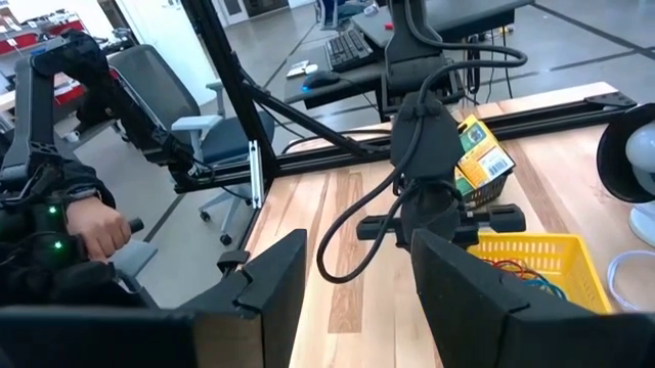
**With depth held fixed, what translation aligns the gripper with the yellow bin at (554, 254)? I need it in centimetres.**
right 27.1 / down 16.9

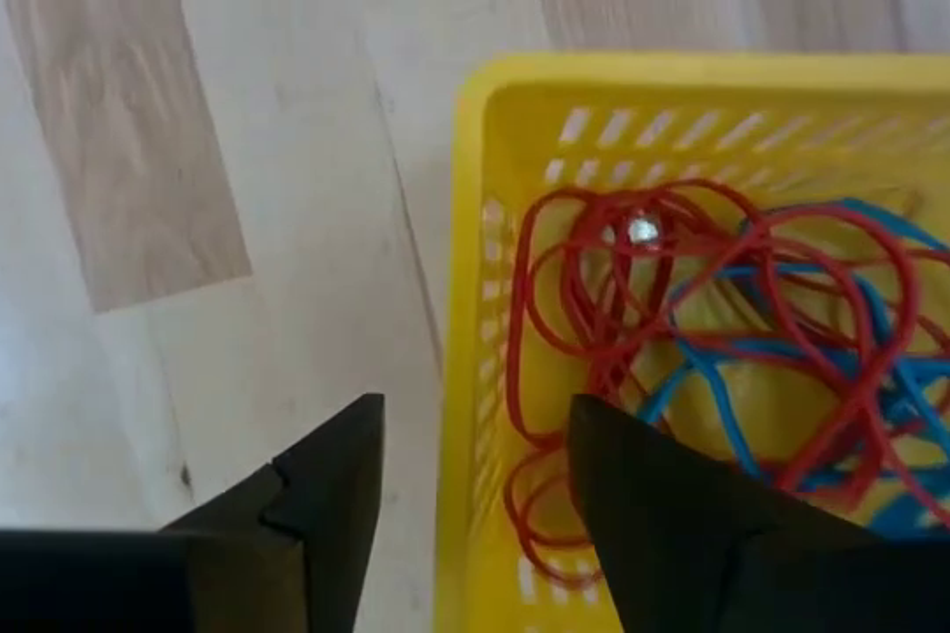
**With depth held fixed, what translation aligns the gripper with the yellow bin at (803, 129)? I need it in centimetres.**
right 5.4 / up 5.2

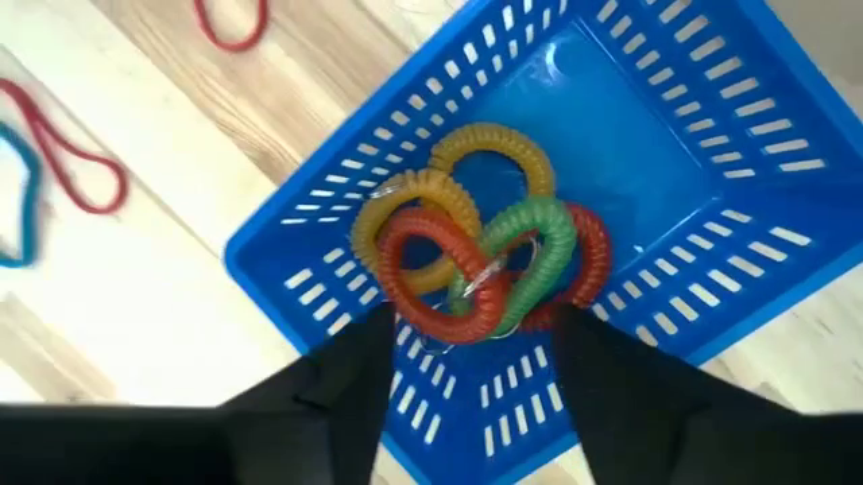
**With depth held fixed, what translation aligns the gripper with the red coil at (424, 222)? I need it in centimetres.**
left 1.3 / up 0.8

